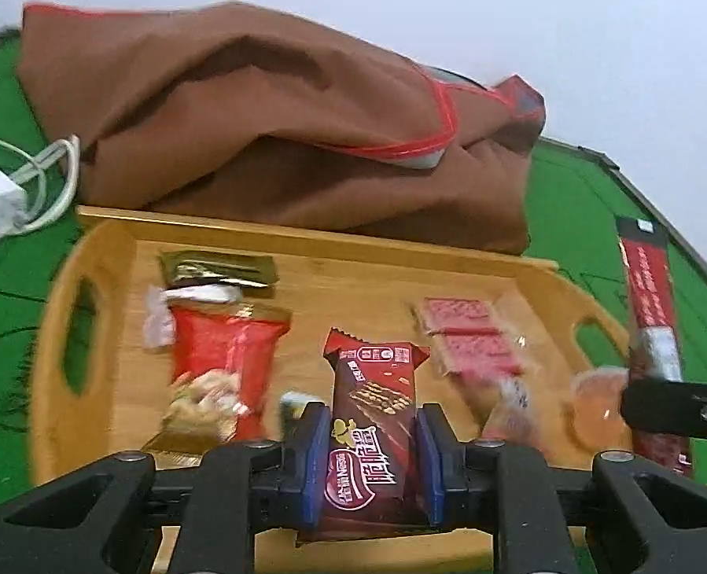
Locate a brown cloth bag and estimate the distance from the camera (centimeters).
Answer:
(287, 126), 35.9 centimeters

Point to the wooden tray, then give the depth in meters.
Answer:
(106, 252), 0.332 meters

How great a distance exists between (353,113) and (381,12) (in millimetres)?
446

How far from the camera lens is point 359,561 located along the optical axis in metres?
0.215

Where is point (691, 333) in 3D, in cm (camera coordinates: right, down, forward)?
(33.2, 4.8, 50.8)

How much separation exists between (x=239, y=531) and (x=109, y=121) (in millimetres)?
363

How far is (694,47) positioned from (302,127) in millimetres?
820

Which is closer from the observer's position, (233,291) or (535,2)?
(233,291)

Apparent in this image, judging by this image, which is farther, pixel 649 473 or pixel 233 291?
pixel 233 291

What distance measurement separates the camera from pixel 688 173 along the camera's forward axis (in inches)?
37.86

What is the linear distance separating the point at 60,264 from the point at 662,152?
3.195ft

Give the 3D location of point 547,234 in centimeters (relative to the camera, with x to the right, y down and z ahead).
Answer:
(20.4, -5.5, 59.3)

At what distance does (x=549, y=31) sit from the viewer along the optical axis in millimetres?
802

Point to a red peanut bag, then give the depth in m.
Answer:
[224, 354], 0.258 m

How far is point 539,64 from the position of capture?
834 millimetres

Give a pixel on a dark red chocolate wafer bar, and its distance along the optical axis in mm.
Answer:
(373, 432), 147 mm

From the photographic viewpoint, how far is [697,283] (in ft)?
2.016

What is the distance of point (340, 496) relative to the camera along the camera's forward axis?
13.4cm

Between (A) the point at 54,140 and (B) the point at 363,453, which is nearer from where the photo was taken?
(B) the point at 363,453

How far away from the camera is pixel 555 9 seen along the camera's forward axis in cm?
78.1

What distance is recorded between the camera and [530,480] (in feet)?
0.287
